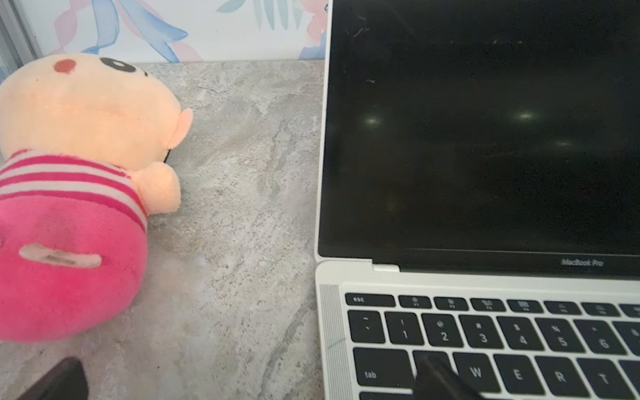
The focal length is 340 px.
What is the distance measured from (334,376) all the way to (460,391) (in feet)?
0.321

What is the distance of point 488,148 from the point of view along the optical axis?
0.204m

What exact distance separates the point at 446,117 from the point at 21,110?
238mm

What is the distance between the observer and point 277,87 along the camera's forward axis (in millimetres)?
371

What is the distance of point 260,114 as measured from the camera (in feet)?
1.090

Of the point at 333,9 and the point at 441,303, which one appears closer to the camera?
the point at 333,9

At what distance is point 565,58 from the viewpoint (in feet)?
0.631

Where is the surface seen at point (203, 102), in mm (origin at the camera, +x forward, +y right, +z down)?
(343, -124, -97)

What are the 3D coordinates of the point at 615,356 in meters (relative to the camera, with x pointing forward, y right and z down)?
(0.200, 0.136, 0.068)

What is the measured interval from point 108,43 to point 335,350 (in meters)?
0.431

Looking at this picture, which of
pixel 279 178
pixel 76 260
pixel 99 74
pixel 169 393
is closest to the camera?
pixel 76 260

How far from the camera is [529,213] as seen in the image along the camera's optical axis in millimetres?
221

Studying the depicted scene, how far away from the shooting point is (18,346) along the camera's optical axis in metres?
0.165

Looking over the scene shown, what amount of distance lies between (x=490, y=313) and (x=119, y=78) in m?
0.251

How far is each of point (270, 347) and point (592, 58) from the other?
20.9 centimetres

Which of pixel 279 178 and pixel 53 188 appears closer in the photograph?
pixel 53 188

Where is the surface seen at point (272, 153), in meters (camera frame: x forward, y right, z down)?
(0.291, -0.043, -0.038)

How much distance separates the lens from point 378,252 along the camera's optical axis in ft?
0.726

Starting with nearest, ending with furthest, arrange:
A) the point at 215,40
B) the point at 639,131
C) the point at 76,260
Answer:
the point at 76,260 → the point at 639,131 → the point at 215,40

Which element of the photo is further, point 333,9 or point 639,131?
point 639,131

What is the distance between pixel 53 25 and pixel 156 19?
0.428 ft

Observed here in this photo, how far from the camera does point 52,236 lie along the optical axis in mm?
139

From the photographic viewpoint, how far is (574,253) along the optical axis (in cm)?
23.4
